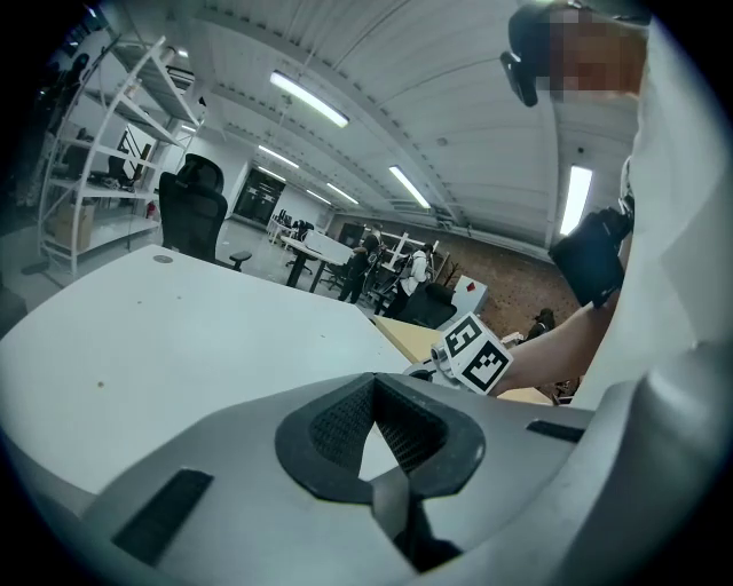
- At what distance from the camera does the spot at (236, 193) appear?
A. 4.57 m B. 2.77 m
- A
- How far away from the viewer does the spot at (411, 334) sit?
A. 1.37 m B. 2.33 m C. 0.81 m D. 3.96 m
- C
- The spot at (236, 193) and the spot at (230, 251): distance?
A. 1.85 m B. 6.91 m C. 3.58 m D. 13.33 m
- C
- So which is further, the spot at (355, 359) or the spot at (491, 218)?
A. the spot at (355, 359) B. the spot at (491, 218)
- B
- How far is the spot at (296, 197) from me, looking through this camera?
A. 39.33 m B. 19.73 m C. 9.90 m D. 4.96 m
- D
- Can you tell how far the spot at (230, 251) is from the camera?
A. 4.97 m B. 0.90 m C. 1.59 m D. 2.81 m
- D
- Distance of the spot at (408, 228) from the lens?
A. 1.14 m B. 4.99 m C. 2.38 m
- B
